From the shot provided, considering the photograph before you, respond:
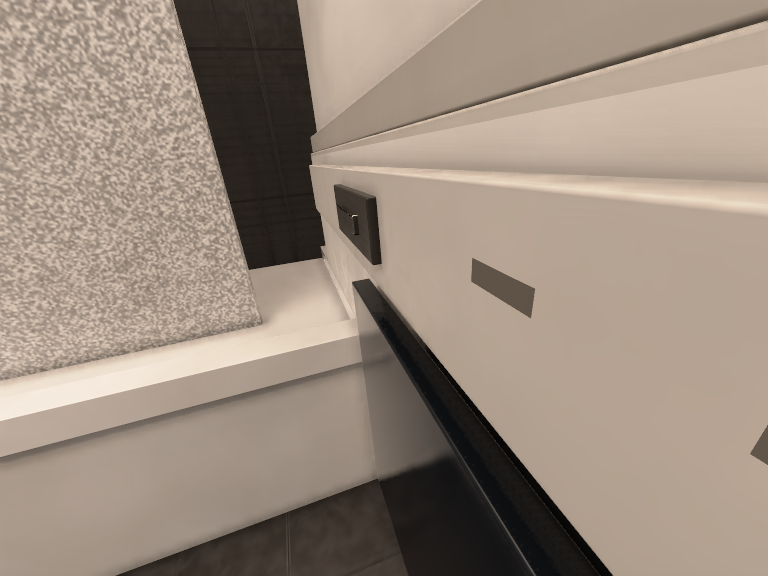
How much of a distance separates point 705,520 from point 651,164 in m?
0.09

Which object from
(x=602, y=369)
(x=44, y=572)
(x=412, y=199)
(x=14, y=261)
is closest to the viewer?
(x=602, y=369)

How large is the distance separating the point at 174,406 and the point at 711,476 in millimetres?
686

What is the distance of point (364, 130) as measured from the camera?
0.33 meters

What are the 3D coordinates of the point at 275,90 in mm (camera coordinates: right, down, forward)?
(-403, -733, 1111)

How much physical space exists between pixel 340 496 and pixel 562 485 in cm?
87.9

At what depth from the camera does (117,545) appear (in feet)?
2.15

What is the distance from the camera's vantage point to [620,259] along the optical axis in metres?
0.07

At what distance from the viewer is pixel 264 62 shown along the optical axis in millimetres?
1071

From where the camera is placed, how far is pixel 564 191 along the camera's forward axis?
0.08 meters

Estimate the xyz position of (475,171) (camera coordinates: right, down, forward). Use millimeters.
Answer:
(46, -59, 152)

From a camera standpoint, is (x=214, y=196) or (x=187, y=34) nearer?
(x=214, y=196)

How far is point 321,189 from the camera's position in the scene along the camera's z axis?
608 mm

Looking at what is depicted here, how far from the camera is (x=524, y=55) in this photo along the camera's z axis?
0.372 ft

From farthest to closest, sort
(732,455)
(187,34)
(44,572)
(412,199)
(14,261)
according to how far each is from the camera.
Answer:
(187,34)
(44,572)
(14,261)
(412,199)
(732,455)

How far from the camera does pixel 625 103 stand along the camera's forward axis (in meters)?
0.08

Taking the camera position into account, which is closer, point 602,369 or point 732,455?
point 732,455

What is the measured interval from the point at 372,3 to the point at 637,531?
16.10 inches

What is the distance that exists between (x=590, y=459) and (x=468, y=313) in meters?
0.07

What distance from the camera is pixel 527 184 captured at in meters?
0.09

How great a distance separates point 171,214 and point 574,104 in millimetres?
744

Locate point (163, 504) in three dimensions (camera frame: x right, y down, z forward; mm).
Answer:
(-482, 473, 654)

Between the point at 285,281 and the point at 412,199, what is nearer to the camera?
the point at 412,199
